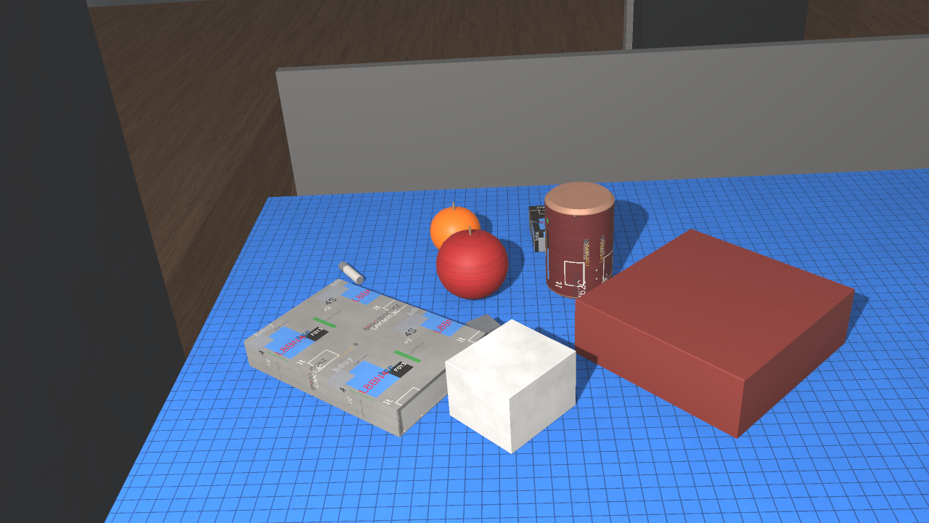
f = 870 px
<question>Is distance camera to the can at (578,237) smaller than 200 centimeters?
1: No
2: Yes</question>
<answer>2</answer>
<question>What is the distance between the camera and the book at (362,354)?
1: 83.2 centimeters
2: 38.7 centimeters</question>
<answer>1</answer>
<question>In terms of distance from the camera, does the battery at (350,272) exceed the box at (511,384)?
1: Yes
2: No</question>
<answer>1</answer>
<question>From where the camera sits, does pixel (538,174) lie nearer than pixel (752,386)?
1: Yes
2: No</question>
<answer>2</answer>
